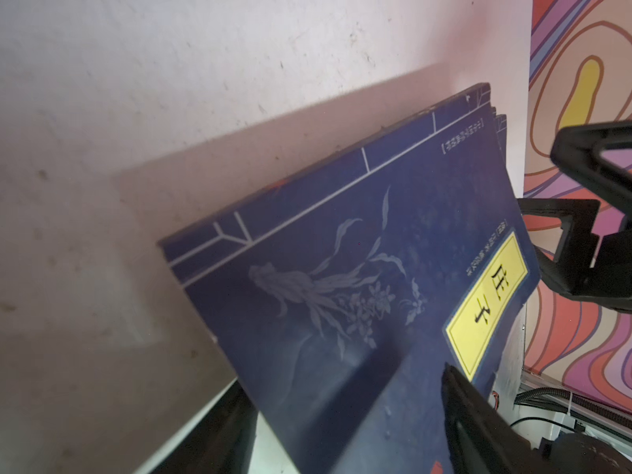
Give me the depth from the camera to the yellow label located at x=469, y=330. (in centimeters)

~14.3 cm.

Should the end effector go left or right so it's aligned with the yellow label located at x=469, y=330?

Right.

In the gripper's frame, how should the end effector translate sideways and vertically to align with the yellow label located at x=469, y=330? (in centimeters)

Right: 6.5 cm, then down: 2.0 cm.

